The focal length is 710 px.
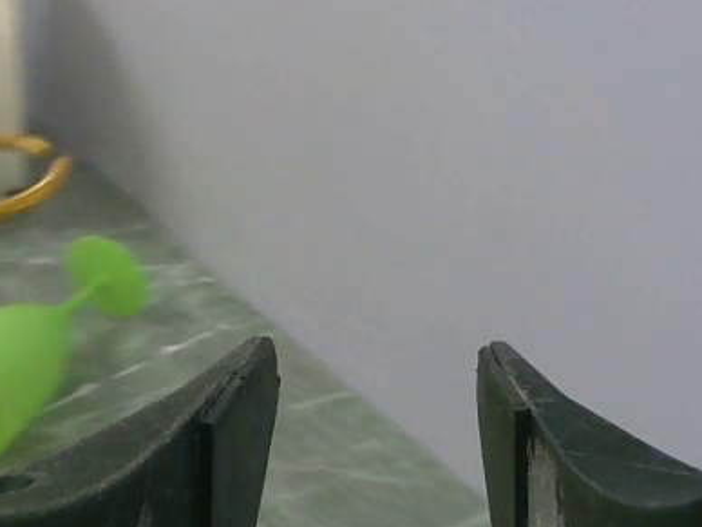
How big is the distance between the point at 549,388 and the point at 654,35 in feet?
0.957

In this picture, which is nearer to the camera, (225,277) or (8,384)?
(8,384)

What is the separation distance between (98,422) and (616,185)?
0.389m

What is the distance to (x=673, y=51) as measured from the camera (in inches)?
13.34

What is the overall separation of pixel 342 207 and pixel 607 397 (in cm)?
23.5

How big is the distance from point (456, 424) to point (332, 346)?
5.14 inches

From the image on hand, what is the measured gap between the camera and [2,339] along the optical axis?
1.557ft

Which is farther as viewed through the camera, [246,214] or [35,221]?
[35,221]

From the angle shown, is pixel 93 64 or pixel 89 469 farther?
pixel 93 64

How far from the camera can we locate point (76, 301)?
575 mm

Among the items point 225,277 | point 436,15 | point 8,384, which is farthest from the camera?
point 225,277

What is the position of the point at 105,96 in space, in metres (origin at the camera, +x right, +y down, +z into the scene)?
(-0.243, -0.166, 0.727)

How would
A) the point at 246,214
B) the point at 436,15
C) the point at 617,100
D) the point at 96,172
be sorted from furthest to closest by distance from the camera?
1. the point at 96,172
2. the point at 246,214
3. the point at 436,15
4. the point at 617,100

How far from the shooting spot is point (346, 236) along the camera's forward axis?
0.550 metres

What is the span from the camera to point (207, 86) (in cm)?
60.9

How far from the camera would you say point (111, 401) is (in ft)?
1.775

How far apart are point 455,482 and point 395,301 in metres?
0.146

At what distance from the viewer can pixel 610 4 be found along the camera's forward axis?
35.4cm

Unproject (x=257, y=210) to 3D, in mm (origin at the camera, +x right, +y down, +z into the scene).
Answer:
(-79, -45, 616)

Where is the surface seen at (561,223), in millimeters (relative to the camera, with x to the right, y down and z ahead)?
(125, -24, 414)

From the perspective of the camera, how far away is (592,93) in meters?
0.375

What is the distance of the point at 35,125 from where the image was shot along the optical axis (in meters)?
0.845

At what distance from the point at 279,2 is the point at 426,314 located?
0.249 metres
